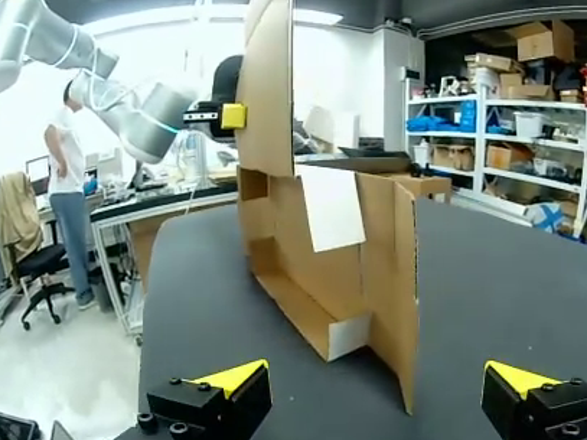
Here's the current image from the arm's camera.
**farther from camera: the surface at <504, 80> or the surface at <385, 32>? Answer in a sentence.**
I think the surface at <385, 32>.

**I want to know how far the surface at <479, 3> is from the camera. Answer in a sentence.**
I'd estimate 221.5 cm.

**Range to the surface at <241, 256>? Tell me briefly.**
Maybe 46.5 cm.

**For this image, determine the depth of the surface at <561, 393>. Answer in a sentence.**
It's roughly 4.6 cm from the lens.

**Of the surface at <287, 80> and the surface at <175, 98>, which lies nearer to the camera? Tell me briefly.**
The surface at <287, 80>.

